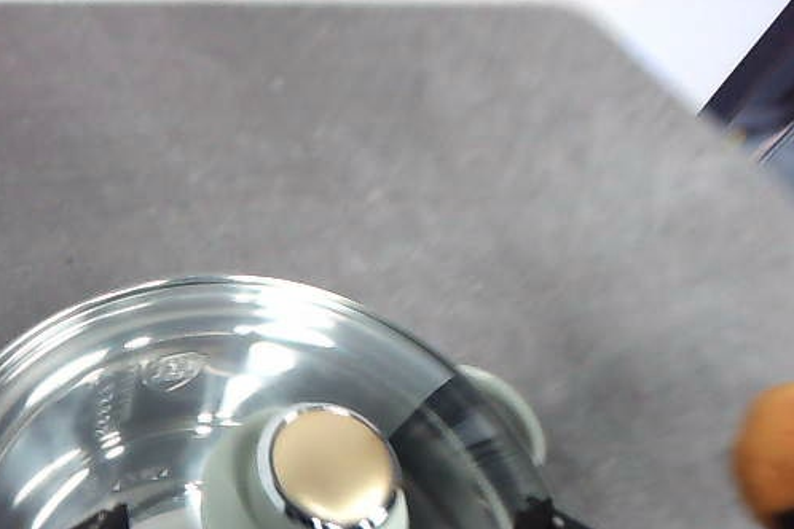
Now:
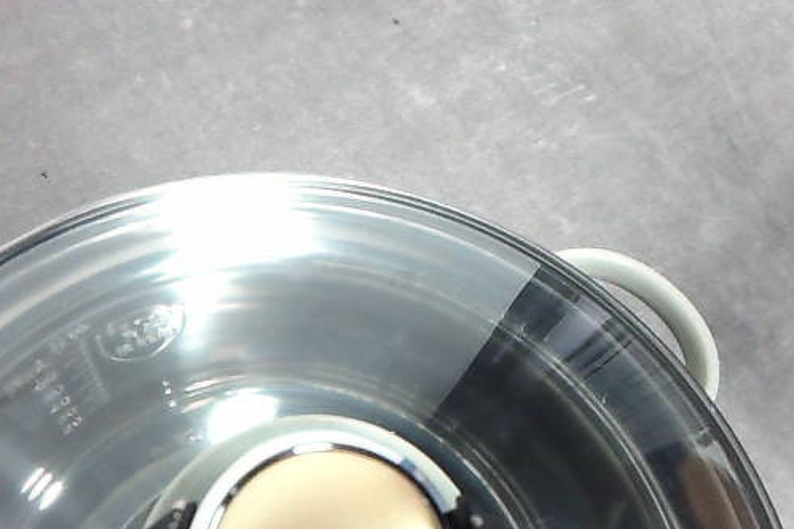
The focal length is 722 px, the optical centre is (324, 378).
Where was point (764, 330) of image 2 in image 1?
[583, 466]
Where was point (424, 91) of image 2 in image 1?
[362, 260]
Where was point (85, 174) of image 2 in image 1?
[103, 267]
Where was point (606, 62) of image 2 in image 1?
[489, 267]
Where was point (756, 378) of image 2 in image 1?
[576, 497]
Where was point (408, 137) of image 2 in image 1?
[347, 289]
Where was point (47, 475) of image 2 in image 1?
[115, 437]
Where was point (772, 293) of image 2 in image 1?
[590, 442]
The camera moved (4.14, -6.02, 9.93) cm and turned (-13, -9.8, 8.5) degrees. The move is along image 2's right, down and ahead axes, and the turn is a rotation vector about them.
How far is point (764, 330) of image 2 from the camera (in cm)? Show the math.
Match in image 1: (583, 466)
Lens distortion: small
Corrected for the turn = (583, 466) rotated by (13, 9.8, -8.5) degrees = (733, 250)
Disparity in y = 250 − 330 = -80 px
Pixels from centre = 250 − 378 = -128 px
Depth = (focal length × move down − pixels from centre × move ahead) ÷ disparity = (722 × (-6.02) − (-128) × 9.93) ÷ (-80) = (-4346.44 − (-1271.04)) ÷ (-80) = -3075.4 ÷ (-80) = 38.4 cm
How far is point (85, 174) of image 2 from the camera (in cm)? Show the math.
Match in image 1: (103, 267)
Lens distortion: small
Corrected for the turn = (103, 267) rotated by (13, 9.8, -8.5) degrees = (198, 125)
Disparity in x = 198 − 85 = 113 px
Pixels from centre = 198 − 324 = -126 px
Depth = (focal length × move right − pixels from centre × move ahead) ÷ disparity = (722 × 4.14 − (-126) × 9.93) ÷ 113 = (2989.08 − (-1251.18)) ÷ 113 = 4240.26 ÷ 113 = 37.5 cm
